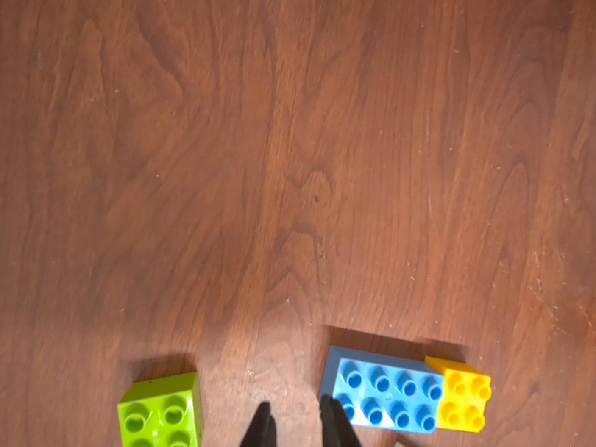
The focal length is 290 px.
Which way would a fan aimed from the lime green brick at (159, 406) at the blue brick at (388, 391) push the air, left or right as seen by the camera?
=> right
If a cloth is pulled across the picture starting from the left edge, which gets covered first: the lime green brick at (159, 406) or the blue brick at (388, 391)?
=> the lime green brick
